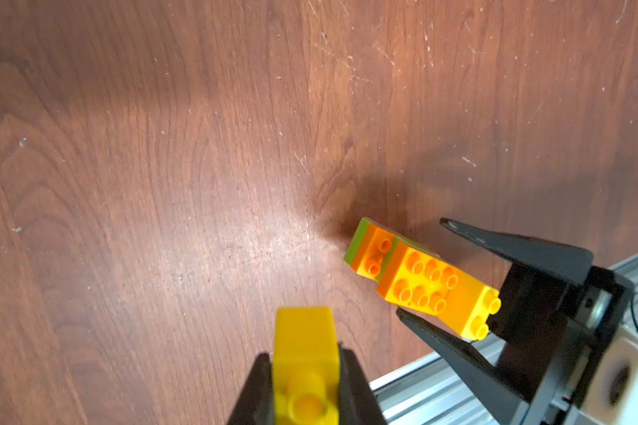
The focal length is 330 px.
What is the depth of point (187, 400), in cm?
22.9
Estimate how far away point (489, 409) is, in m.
0.197
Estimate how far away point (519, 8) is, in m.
0.268
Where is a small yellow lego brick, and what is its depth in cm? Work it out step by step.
Position in the image: (306, 356)
Endpoints: (273, 382), (338, 382)
Size in the image = 338 - 273 = 65 px
True size: about 1.4 cm
Distance = focal length * true size / size in the image = 330 * 1.4 / 65 = 7.1 cm
